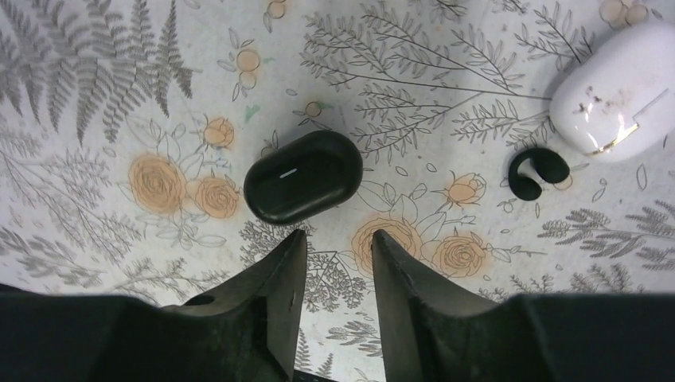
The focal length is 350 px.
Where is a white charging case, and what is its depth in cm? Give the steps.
Position in the image: (612, 105)
Endpoints: (612, 37), (612, 161)
Size in the image = 161 - 37 = 124 px
Physical size ≈ 5.0 cm
Distance from the camera = focal length · physical size / size in the image = 350 · 5.0 / 124 = 14.1 cm
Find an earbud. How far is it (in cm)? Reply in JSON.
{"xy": [549, 165], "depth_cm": 16.1}
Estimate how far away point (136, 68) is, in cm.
19.4
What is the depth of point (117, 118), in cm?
20.5
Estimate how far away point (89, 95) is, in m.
0.204
